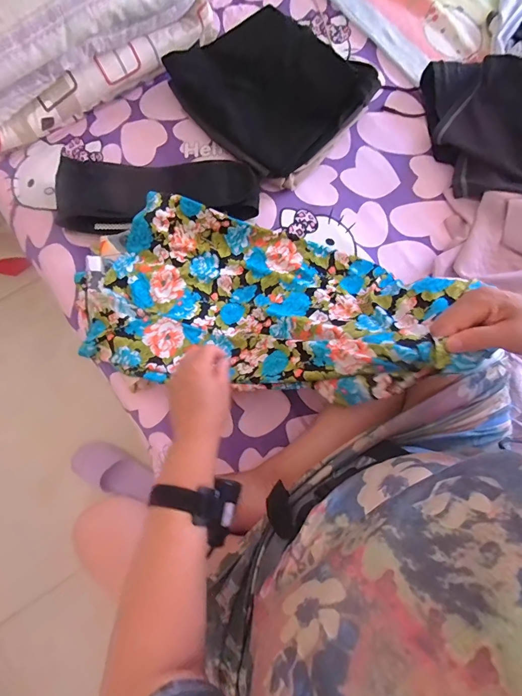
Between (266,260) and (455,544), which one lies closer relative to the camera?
(455,544)

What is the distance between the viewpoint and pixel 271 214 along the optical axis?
0.687 meters

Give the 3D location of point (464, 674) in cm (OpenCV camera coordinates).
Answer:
(9.5, 15.2, 17.0)

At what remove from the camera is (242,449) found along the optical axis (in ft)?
1.919

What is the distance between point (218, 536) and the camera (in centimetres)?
39.8

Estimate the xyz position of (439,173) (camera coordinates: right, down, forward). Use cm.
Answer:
(33.5, -32.8, 68.3)

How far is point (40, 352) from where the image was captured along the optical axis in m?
1.258

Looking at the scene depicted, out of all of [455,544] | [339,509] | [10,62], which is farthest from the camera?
[10,62]

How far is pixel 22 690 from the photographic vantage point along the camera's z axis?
89.8 centimetres

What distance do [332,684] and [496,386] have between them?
1.288 ft

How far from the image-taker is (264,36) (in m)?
0.715

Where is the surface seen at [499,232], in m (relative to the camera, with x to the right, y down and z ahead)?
(0.405, -0.196, 0.619)

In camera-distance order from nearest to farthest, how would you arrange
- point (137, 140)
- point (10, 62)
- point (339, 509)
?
point (339, 509), point (10, 62), point (137, 140)

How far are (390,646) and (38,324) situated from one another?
1367mm

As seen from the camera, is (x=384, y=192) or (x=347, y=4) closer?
(x=384, y=192)

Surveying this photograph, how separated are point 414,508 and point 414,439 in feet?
0.638

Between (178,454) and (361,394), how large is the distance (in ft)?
0.732

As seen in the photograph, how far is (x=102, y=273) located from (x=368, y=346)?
0.458 meters

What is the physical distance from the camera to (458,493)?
0.859 feet

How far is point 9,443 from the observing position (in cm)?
116.1

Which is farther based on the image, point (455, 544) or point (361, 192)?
point (361, 192)

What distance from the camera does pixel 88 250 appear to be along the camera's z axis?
66.2 cm

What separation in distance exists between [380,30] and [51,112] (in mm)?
707
